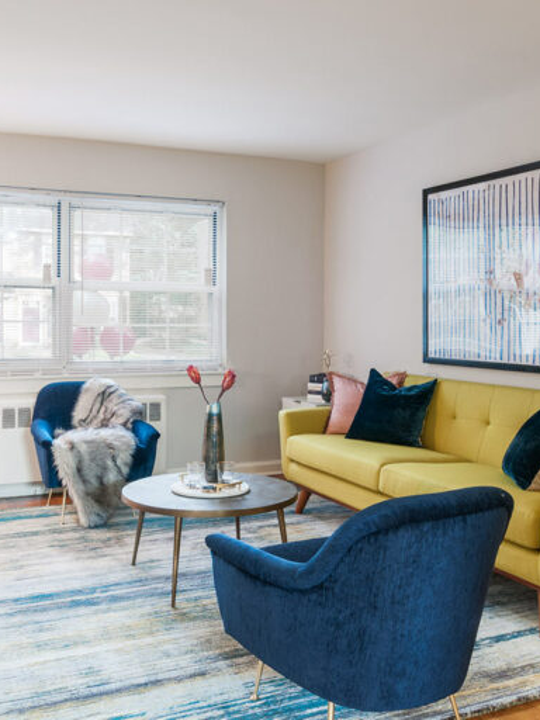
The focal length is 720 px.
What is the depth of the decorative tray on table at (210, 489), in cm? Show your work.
Endpoints: (170, 491), (250, 489)
True size ≈ 36.5 cm
Apparent size = sqrt((250 - 170)^2 + (491 - 489)^2) = 80 px
Distance = focal length * true size / apparent size = 720 * 36.5 / 80 = 328.5 cm
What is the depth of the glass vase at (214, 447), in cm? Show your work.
Endpoints: (213, 401), (213, 483)
True size ≈ 38.8 cm
Apparent size = 483 - 401 = 82 px
Distance = focal length * true size / apparent size = 720 * 38.8 / 82 = 340.7 cm
